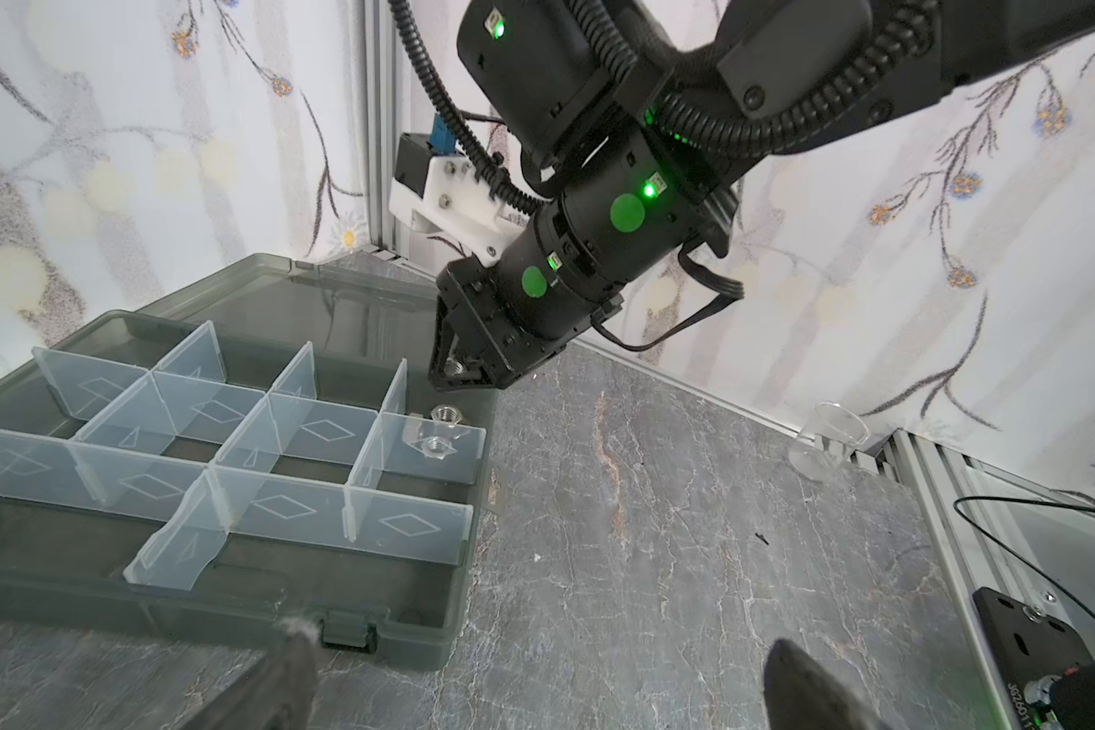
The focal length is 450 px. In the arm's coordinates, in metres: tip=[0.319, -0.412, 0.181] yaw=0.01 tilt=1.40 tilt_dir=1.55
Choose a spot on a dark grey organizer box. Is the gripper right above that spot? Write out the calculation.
Dark grey organizer box: at (25, 535)
Going straight down, the gripper lands: below the picture
Gap right in the picture ≈ -0.262 m
Gap up in the picture ≈ 0.118 m
Picture right, in the arm's axes = (cos(yaw), sin(yaw)) = (cos(0.01), sin(0.01)) = (1.000, 0.010)
Picture up, in the arm's axes = (-sin(yaw), cos(yaw)) = (-0.010, 1.000)
Move = gap right × picture right + gap up × picture up = -0.262 × (1.000, 0.010) + 0.118 × (-0.010, 1.000) = (-0.263, 0.115) m
Target = tip + move = (0.319, -0.412) + (-0.263, 0.115) = (0.056, -0.297) m
Distance to move = √((-0.263)² + 0.115²) = 0.287 m
Lined up (within 0.02 m)? 0.287 ≥ 0.02, so no
